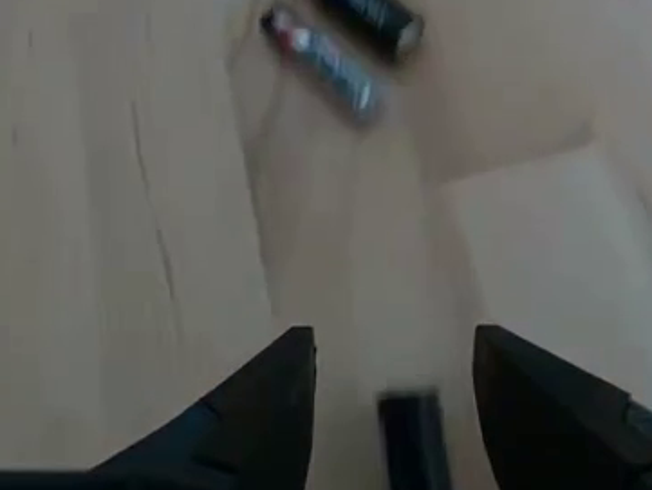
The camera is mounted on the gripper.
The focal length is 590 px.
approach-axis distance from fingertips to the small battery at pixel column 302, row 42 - 8 cm.
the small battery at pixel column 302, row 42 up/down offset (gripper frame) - Up: 5 cm.
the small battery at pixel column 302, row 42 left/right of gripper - Left.
